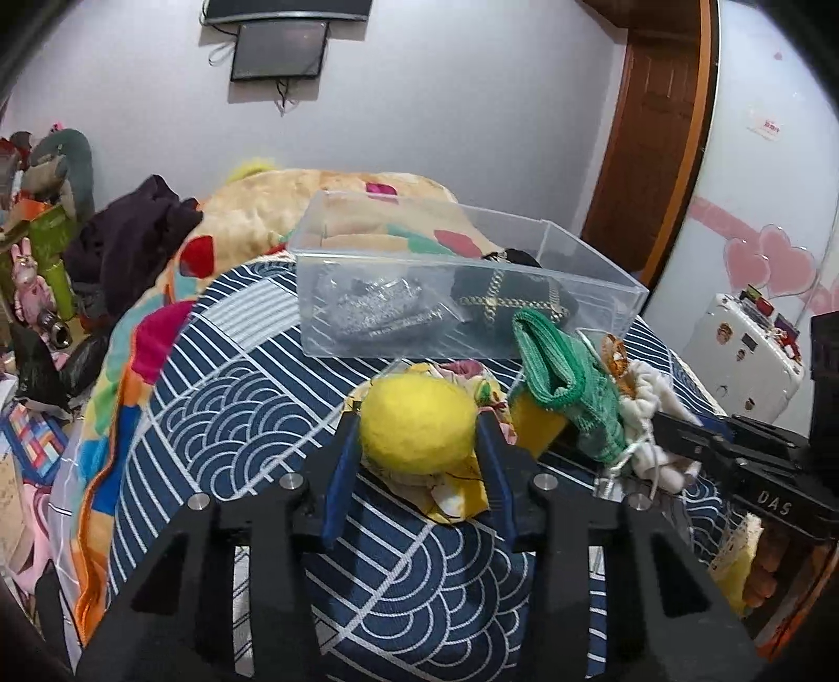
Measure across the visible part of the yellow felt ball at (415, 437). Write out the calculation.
Physical span ≈ 3.8 cm
Endpoints: (412, 474), (422, 374)
Apparent span = √((422 - 412)² + (474 - 374)²) = 100 px
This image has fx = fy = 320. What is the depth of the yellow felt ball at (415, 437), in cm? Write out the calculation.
Distance = focal length × physical span / apparent span = 320 × 3.8 / 100 = 12.2 cm
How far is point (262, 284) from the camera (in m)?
0.256
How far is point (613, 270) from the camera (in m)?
0.240
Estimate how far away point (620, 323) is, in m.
0.225
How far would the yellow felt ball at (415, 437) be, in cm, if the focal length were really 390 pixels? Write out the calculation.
Distance = focal length × physical span / apparent span = 390 × 3.8 / 100 = 14.8 cm
